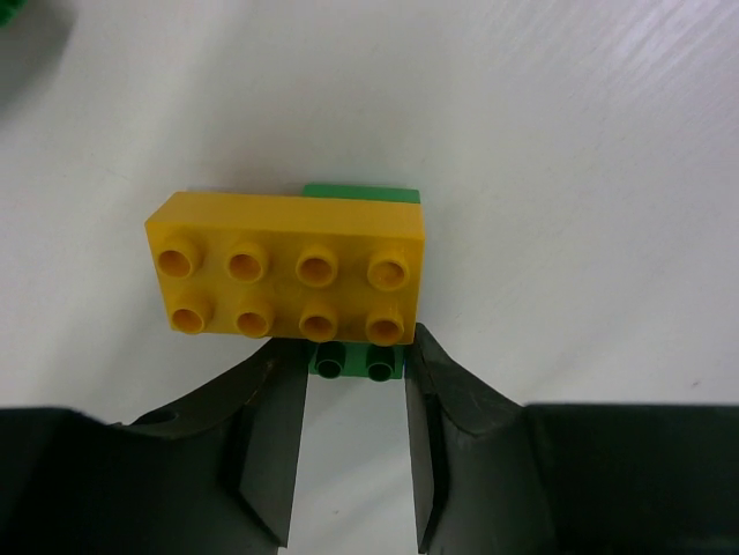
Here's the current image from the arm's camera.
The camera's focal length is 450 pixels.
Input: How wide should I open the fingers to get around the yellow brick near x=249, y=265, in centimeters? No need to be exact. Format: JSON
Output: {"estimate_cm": 3}
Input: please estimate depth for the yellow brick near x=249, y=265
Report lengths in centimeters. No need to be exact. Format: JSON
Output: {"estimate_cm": 10}
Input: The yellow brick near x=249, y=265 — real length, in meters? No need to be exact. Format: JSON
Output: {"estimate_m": 0.06}
